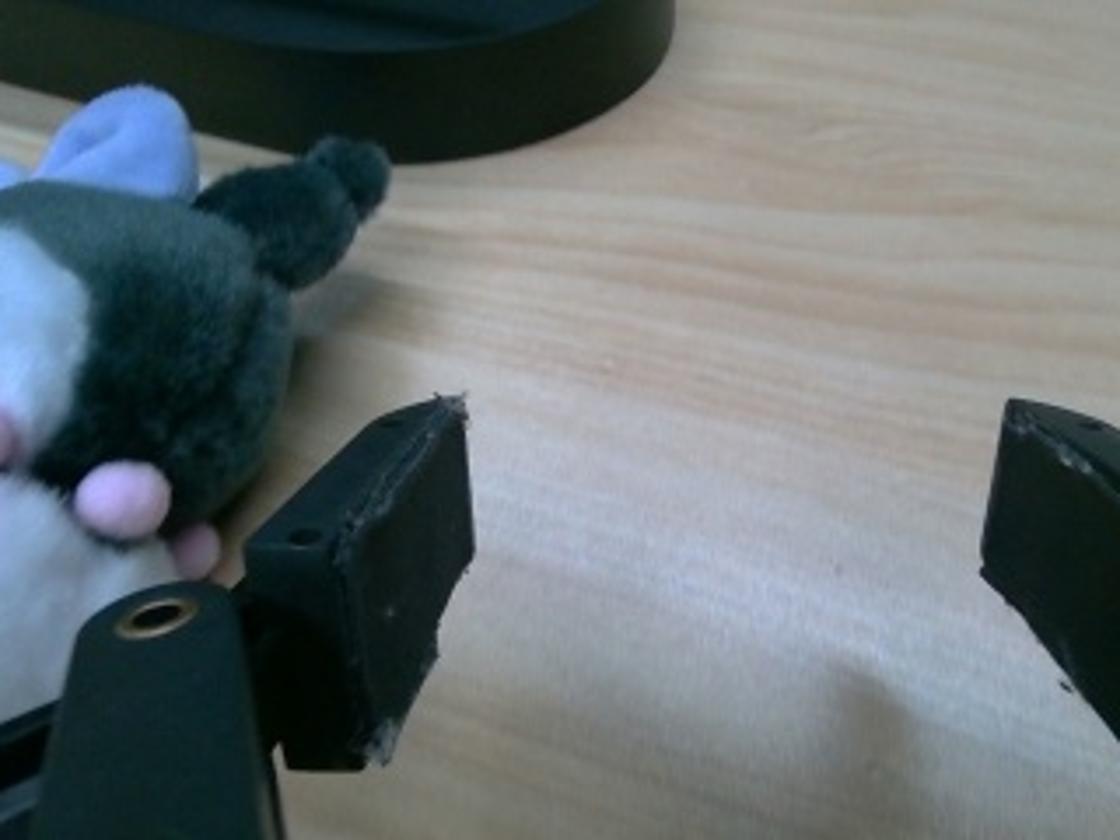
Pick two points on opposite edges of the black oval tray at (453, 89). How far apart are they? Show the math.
True size ≈ 16.9 cm
Edge pixels: (8, 82), (645, 82)
Size in pixels = 645 - 8 = 637 px
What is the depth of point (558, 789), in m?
0.11
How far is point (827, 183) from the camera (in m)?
0.19
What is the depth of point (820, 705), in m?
0.12
